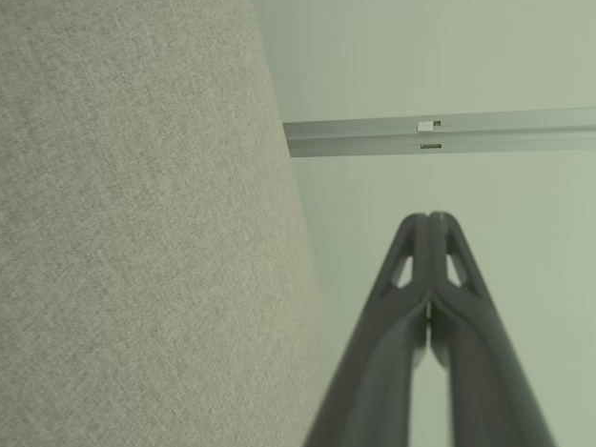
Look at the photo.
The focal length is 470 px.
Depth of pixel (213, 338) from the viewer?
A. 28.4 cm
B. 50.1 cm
A.
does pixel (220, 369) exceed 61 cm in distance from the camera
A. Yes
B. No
B.
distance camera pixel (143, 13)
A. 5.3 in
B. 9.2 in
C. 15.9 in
B.
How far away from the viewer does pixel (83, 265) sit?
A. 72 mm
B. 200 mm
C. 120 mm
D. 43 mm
B.
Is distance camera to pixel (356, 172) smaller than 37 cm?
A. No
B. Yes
A.
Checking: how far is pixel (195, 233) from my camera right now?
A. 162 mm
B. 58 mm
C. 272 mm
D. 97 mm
C.
